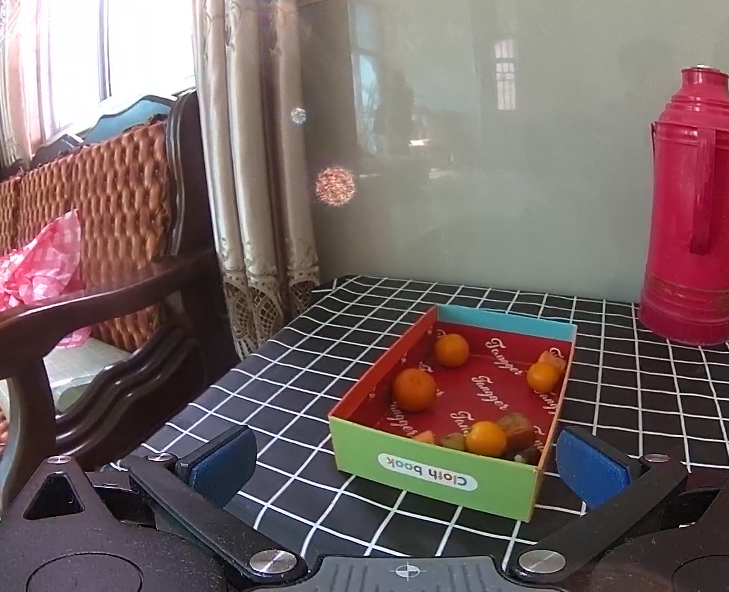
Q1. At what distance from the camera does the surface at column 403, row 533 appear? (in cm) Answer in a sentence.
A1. The range from the camera to the surface at column 403, row 533 is 29.4 centimeters.

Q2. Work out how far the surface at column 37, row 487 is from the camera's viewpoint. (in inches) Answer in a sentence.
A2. The range from the camera to the surface at column 37, row 487 is 2.8 inches.

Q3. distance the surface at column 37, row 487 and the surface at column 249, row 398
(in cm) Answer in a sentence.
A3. From the surface at column 37, row 487 to the surface at column 249, row 398 it is 41.8 centimeters.

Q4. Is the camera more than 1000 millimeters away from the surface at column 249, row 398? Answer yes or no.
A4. no

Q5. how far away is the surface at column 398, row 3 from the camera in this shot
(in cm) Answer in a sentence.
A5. The distance from the camera to the surface at column 398, row 3 is 66.1 centimeters.

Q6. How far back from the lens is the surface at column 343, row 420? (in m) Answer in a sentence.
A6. The range from the camera to the surface at column 343, row 420 is 0.335 meters.

